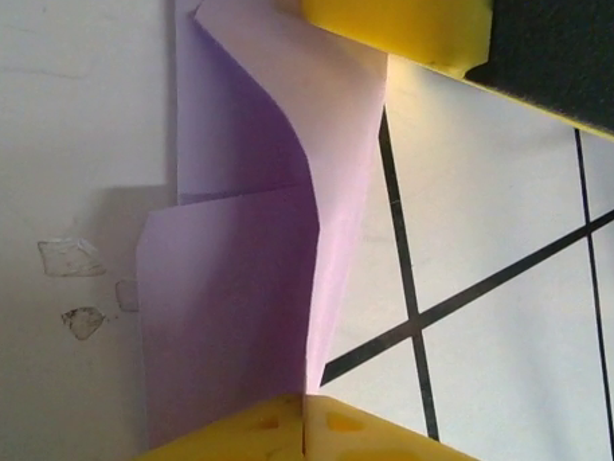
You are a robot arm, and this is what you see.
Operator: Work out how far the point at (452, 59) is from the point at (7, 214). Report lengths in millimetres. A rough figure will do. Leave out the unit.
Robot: 64
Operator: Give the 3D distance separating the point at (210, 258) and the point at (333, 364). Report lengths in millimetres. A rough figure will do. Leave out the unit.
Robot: 38
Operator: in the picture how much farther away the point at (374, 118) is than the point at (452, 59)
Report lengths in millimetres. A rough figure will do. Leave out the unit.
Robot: 45
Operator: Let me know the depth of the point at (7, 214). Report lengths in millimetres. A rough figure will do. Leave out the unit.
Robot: 72
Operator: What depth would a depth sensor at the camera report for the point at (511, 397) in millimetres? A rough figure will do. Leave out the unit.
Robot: 157
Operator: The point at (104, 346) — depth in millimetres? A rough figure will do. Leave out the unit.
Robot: 80
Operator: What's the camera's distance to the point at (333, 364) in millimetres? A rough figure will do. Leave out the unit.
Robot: 111
